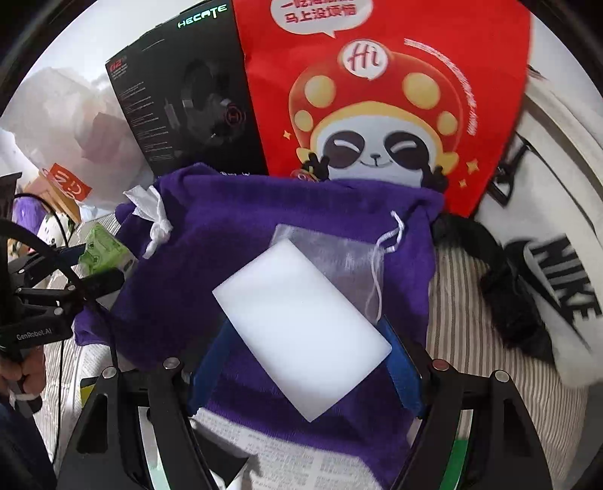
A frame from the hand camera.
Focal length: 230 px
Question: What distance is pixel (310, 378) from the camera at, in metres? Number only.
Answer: 0.087

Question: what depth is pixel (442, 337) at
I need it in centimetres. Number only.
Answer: 15.9

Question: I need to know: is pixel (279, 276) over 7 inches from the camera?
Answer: No

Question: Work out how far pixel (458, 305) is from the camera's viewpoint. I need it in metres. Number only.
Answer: 0.172

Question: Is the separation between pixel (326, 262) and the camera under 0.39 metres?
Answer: Yes

